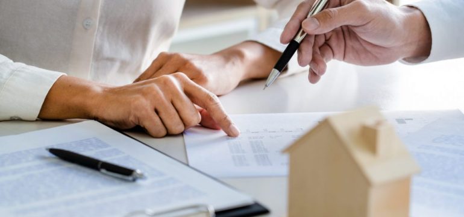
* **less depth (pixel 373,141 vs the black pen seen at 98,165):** pixel 373,141
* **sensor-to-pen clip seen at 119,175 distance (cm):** 97
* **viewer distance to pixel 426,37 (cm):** 140
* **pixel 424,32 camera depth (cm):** 139
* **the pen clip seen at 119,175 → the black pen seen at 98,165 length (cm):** 3
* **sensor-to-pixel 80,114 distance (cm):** 123
